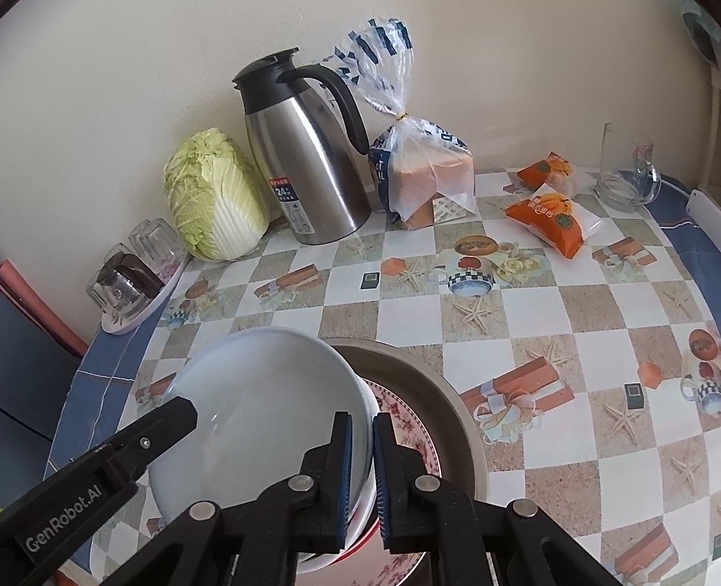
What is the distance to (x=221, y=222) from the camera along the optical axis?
1.384ft

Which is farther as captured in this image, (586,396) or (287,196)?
(287,196)

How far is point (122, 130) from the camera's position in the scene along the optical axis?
0.450m

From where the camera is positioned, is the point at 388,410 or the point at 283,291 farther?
the point at 283,291

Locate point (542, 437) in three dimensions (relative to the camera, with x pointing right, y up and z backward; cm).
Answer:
(14.8, -11.1, -20.6)

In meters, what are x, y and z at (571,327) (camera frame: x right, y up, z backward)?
(0.206, -0.027, -0.260)

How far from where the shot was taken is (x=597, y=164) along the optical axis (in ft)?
1.377

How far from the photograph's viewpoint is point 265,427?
5.84 inches

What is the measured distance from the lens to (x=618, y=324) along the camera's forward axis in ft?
0.796

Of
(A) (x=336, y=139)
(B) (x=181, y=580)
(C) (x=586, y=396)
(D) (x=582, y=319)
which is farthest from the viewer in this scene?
(A) (x=336, y=139)

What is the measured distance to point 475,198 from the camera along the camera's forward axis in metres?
0.433

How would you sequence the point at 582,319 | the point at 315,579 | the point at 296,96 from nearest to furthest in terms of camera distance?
1. the point at 315,579
2. the point at 582,319
3. the point at 296,96

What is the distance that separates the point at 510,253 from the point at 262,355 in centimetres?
30.5

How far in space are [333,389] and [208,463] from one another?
0.267 feet

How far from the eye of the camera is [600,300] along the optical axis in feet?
0.878

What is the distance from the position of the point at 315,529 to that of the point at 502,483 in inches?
7.91

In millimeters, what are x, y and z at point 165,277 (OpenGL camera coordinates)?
(-373, 41, -531)

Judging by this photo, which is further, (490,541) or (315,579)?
(315,579)

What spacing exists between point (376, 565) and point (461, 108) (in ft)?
1.822

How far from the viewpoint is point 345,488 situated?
0.237 ft

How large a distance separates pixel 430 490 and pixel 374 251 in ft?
1.164

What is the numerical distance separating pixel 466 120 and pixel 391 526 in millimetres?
522

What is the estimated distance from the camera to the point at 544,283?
30.2 cm
